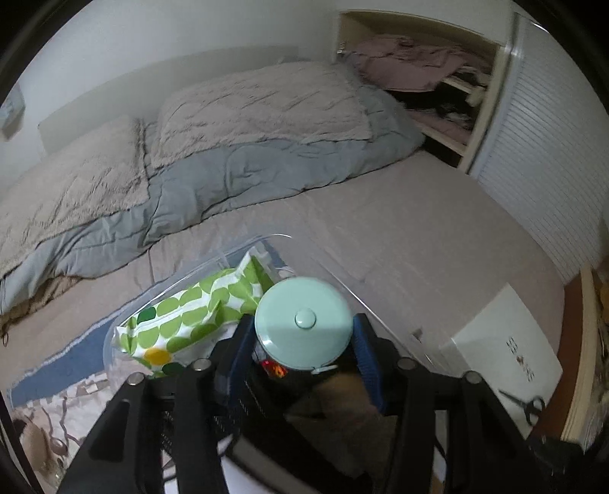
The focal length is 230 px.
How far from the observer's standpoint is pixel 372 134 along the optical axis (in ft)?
2.164

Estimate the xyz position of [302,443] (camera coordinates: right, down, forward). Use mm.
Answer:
(-1, 130, 130)

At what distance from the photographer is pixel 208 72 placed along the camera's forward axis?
2.008ft

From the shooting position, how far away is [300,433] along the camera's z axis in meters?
0.141

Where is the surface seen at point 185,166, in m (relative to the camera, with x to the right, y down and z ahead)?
(-0.283, -0.229, 0.481)

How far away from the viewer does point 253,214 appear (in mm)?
563

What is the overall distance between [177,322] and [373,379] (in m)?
0.165

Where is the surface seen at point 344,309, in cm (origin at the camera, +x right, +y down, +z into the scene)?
(2.1, 2.4, 11.3)

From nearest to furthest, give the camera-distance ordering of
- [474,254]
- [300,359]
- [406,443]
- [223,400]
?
[406,443] → [223,400] → [300,359] → [474,254]

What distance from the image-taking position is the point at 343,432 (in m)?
0.131

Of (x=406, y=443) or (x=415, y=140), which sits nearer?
(x=406, y=443)

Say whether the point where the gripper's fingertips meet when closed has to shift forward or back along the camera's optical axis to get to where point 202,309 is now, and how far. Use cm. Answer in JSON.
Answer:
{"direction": "forward", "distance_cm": 5.0}

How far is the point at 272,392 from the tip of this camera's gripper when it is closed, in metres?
0.074

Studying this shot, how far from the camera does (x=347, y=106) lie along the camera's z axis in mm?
615

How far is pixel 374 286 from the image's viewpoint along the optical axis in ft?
1.470

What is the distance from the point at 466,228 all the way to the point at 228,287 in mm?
657

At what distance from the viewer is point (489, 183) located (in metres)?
0.640

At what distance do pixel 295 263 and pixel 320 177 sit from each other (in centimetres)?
29.1

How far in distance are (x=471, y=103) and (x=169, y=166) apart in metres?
0.965

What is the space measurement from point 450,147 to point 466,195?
24.4cm

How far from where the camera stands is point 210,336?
18.4 centimetres

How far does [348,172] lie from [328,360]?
63.3 cm

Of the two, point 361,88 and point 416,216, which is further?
point 361,88

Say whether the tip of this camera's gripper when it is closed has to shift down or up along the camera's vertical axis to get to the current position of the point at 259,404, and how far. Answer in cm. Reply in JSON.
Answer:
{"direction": "down", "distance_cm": 6.4}

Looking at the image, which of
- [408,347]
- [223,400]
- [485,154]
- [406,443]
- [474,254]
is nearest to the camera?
[406,443]

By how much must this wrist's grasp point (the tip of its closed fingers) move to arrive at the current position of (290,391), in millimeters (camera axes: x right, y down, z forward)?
(-9, 67, 31)
